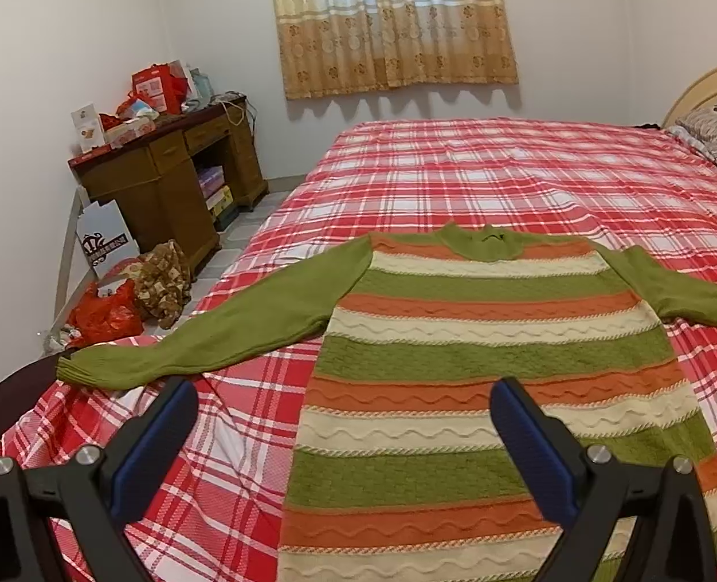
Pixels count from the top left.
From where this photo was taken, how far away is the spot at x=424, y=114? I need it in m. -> 2.09
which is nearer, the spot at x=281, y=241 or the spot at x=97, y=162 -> spot at x=281, y=241
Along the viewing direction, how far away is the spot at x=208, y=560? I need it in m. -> 0.20
